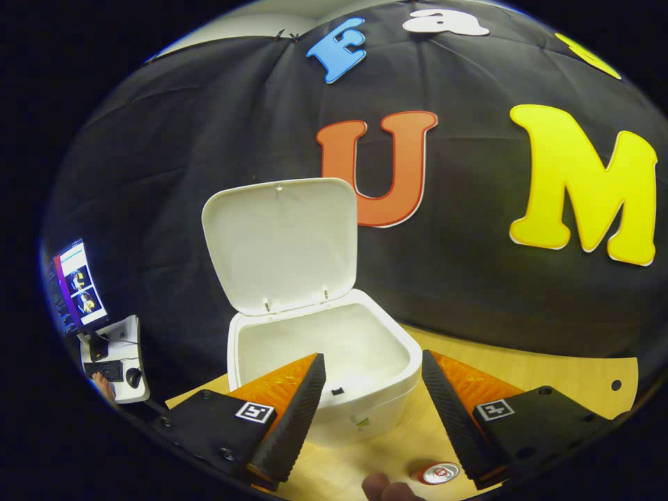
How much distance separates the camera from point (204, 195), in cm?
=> About 54.9 cm.
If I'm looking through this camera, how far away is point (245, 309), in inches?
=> It's about 11.6 in away.
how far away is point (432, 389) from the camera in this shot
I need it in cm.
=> About 9.7 cm from the camera.
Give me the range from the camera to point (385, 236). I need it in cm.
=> I'd say 51.6 cm.
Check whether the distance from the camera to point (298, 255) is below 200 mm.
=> No.
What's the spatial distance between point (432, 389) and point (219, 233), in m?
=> 0.271 m or so.
